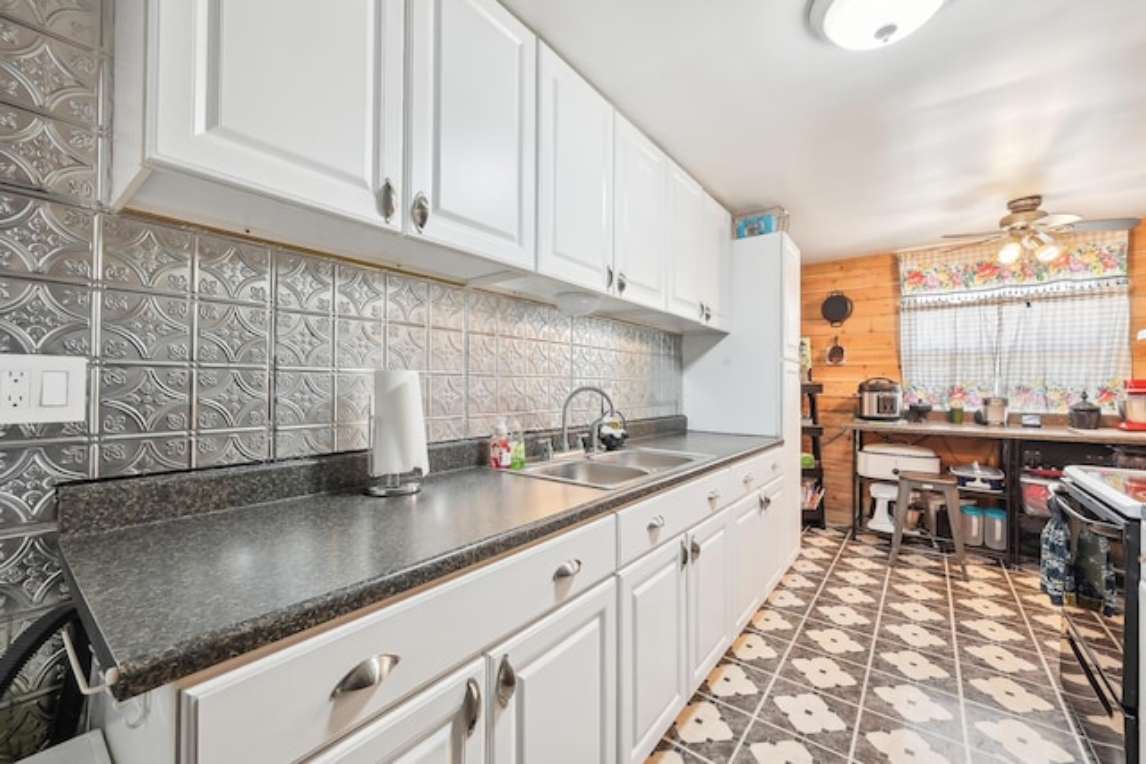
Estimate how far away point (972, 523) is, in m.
3.176
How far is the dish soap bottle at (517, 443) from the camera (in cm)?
161.6
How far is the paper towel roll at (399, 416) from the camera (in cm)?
115.2
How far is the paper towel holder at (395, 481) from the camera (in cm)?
120.5
